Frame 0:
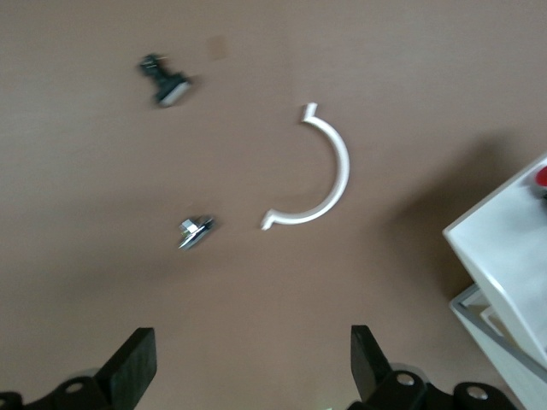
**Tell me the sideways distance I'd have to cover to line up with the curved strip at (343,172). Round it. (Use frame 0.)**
right 0.11 m

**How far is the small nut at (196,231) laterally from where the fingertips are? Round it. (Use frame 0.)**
left 0.11 m

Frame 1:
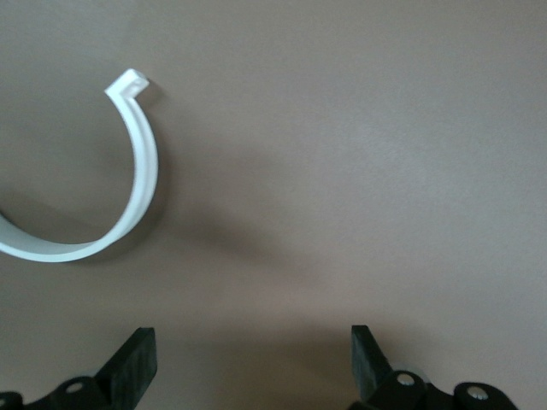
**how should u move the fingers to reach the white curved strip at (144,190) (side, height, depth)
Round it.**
left 0.09 m; up 0.07 m; forward 0.09 m

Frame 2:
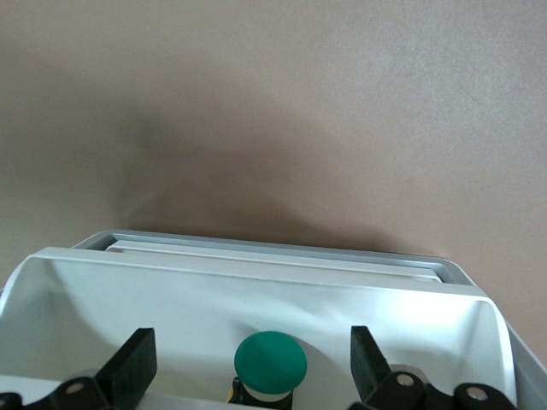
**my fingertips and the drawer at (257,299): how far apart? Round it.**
0.02 m

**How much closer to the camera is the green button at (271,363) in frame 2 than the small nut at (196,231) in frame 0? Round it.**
0.32 m

